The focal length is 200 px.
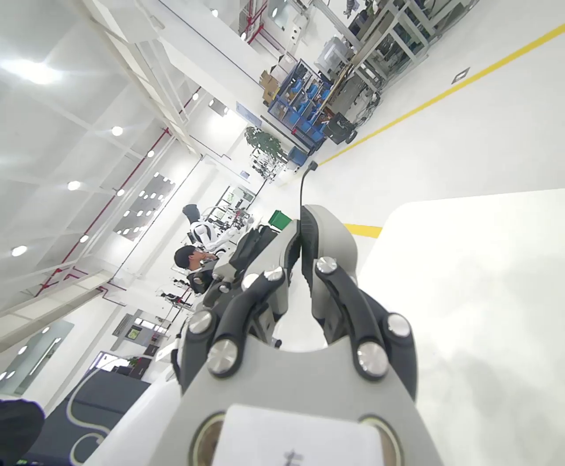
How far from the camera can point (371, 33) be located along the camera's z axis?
10.081 ft

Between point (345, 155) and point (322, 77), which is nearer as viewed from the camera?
point (345, 155)

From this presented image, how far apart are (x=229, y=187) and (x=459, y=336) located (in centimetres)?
698.4

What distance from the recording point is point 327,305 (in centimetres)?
8.5

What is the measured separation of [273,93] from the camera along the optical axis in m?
4.11

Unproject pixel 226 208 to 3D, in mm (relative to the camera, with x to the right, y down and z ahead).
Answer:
(-2296, -286, 6172)

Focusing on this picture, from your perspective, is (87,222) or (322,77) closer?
(322,77)

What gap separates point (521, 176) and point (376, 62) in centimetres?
353.4

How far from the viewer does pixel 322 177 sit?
3.58m

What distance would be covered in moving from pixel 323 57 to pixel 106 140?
520.7 cm

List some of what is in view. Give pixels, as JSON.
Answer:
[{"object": "black zip tie", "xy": [311, 167]}]

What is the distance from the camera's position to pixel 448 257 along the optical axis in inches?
12.61

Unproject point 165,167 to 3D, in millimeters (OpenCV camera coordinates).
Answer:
(-4249, -1623, 6241)

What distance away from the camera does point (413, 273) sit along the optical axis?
1.161 feet

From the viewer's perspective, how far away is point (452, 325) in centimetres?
26.5

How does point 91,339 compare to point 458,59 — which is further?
point 91,339

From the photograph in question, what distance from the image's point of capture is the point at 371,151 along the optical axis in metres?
2.49

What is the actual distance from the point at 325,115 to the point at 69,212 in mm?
6223
